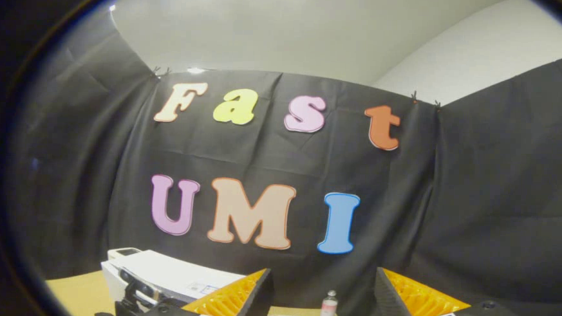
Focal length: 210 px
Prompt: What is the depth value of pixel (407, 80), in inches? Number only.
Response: 71.1

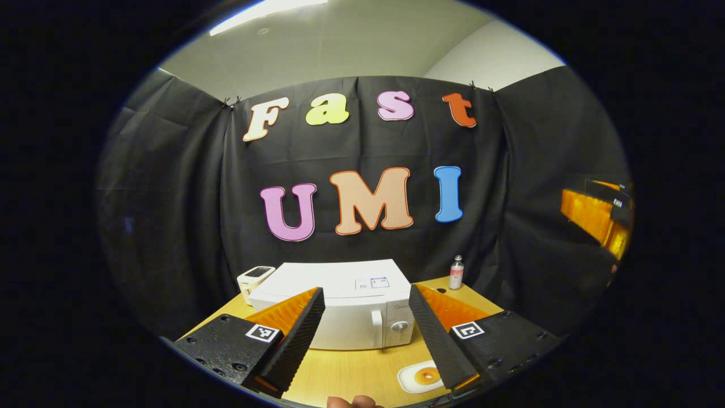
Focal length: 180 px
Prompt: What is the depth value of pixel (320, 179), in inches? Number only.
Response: 31.1

